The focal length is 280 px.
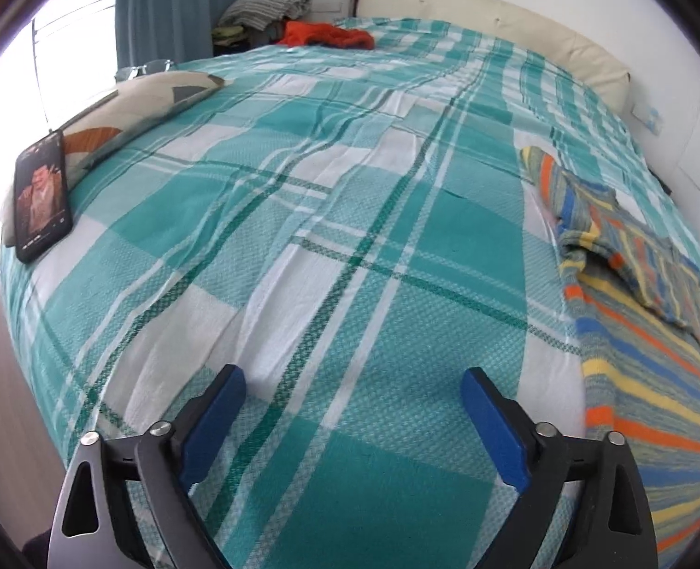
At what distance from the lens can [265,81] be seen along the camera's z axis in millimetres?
330

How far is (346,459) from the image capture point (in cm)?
8.6

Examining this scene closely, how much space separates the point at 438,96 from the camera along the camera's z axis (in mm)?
347

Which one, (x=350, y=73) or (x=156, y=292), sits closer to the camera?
(x=156, y=292)

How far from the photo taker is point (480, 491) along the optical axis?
79 millimetres

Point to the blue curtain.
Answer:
[161, 21]

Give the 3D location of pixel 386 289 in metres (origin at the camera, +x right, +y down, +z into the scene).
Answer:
(0.017, 0.002, 0.132)

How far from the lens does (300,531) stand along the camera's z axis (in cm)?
6.8

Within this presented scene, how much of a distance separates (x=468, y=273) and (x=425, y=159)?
0.393 feet

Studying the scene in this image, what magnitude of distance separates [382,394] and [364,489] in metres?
0.037

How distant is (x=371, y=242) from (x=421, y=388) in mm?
79

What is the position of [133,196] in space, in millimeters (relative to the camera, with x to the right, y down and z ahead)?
(-166, -69, 165)

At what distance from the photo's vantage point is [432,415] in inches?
3.86

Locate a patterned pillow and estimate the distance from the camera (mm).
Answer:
[139,105], 230 mm

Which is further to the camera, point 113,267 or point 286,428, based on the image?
point 113,267

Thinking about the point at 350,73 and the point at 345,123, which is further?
the point at 350,73

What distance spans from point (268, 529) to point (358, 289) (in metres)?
0.107

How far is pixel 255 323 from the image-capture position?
11.5 cm

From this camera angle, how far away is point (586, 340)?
11.3 cm
